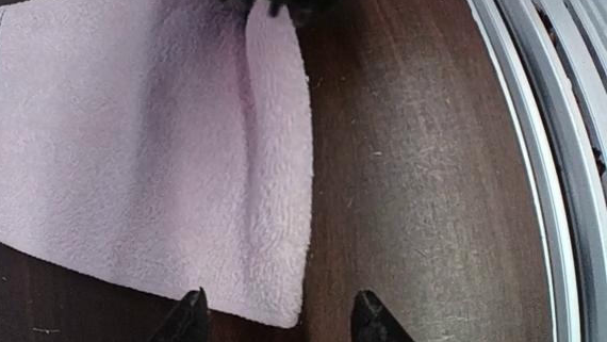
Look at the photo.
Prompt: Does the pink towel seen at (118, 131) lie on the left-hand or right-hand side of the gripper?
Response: Left

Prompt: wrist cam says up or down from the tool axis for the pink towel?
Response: Up

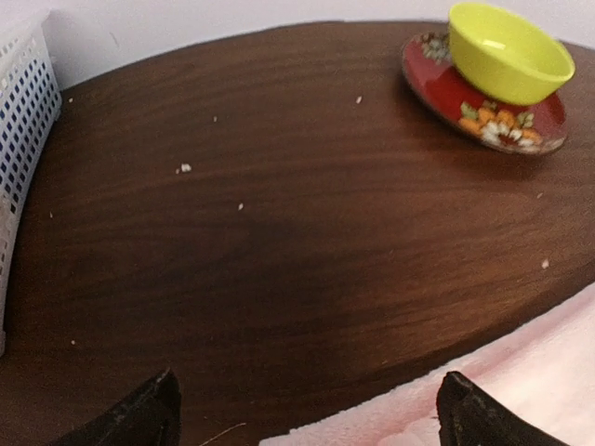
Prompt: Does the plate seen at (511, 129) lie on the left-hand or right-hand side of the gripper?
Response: Right

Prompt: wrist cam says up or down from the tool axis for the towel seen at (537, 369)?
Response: Down

